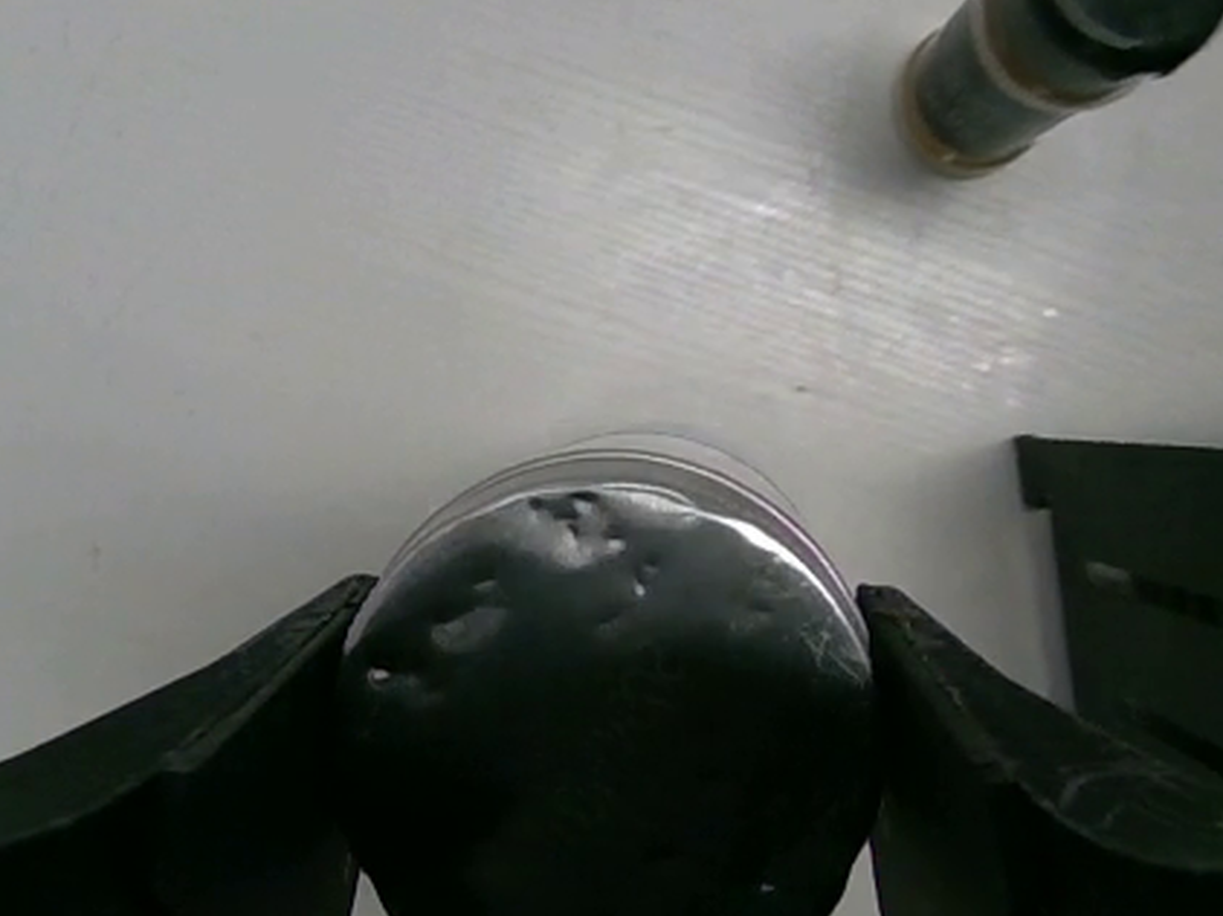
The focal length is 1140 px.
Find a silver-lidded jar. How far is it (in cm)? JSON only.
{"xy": [607, 775], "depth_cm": 11.5}
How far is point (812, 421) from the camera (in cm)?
31.1
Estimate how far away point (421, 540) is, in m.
0.122
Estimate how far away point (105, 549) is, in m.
0.305
